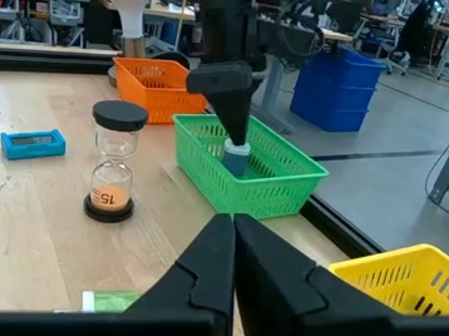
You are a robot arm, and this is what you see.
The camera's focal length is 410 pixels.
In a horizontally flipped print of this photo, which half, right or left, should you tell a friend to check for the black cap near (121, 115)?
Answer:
right
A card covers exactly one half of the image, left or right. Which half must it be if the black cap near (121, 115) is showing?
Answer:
right
